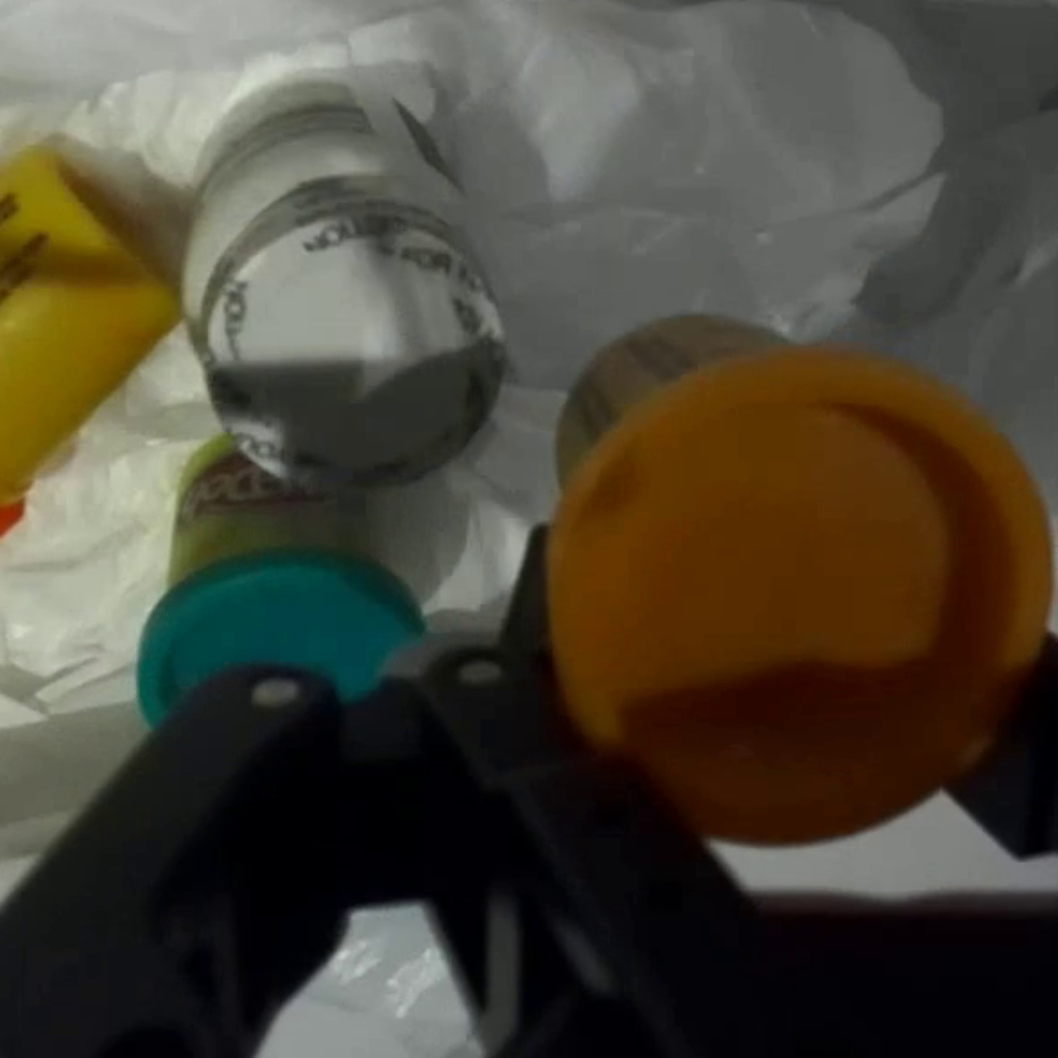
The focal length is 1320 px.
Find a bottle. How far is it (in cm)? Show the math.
Position in the image: (804, 549)
Endpoints: (547, 562), (1047, 610)
Apparent size = √((1047 - 547)² + (610 - 562)²) = 502 px
Real size ≈ 5.0 cm
Distance = focal length · real size / apparent size = 1320 · 5.0 / 502 = 13.1 cm
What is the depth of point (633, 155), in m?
0.25
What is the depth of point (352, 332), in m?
0.17
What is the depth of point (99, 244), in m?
0.21
